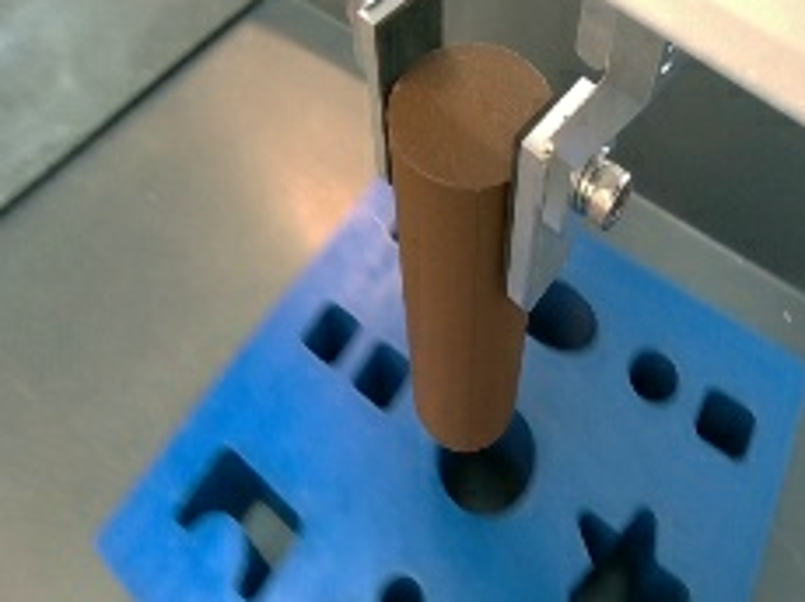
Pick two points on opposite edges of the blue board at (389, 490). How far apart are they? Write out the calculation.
True size ≈ 24.2 cm
Endpoints: (181, 434), (751, 589)
Apparent size = √((751 - 181)² + (589 - 434)²) = 591 px
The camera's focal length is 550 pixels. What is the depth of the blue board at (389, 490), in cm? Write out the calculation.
Depth = focal length · true size / apparent size = 550 · 24.2 / 591 = 22.5 cm
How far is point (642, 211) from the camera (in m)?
0.359
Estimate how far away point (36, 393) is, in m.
0.318
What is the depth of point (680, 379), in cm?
24.7
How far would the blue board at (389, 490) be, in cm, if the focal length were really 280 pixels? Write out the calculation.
Depth = focal length · true size / apparent size = 280 · 24.2 / 591 = 11.5 cm
